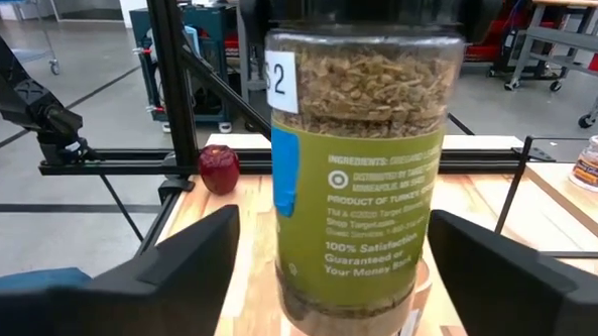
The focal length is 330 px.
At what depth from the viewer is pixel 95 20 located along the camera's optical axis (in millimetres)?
5788

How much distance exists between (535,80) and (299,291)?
507.5cm

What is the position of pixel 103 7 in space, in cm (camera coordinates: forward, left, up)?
(561.7, 335.8, 275.3)

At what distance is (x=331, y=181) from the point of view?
75 mm

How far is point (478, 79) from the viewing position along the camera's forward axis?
410.7cm

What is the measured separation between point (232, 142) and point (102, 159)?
0.27 m

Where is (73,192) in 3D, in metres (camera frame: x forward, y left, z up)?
(1.899, 1.302, -0.140)

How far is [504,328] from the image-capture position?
72 millimetres

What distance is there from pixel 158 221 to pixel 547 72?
4.97 m

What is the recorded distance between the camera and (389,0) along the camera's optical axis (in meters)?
0.06

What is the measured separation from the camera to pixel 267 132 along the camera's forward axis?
600 mm

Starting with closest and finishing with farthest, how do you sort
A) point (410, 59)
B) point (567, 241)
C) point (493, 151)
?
point (410, 59), point (567, 241), point (493, 151)

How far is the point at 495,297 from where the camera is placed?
74mm

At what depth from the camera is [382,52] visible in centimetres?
6.3

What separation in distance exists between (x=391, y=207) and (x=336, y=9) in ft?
0.15

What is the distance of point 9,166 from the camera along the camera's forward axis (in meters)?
2.14

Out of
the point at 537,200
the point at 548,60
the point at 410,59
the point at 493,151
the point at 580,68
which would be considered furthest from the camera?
the point at 548,60

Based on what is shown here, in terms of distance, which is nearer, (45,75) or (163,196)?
(163,196)

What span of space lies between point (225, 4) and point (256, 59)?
0.74m

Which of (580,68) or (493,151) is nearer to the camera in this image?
(493,151)

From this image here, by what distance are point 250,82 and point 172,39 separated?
2.07 meters

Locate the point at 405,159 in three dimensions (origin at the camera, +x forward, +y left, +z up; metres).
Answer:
(0.073, -0.024, 0.002)

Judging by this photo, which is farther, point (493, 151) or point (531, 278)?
point (493, 151)
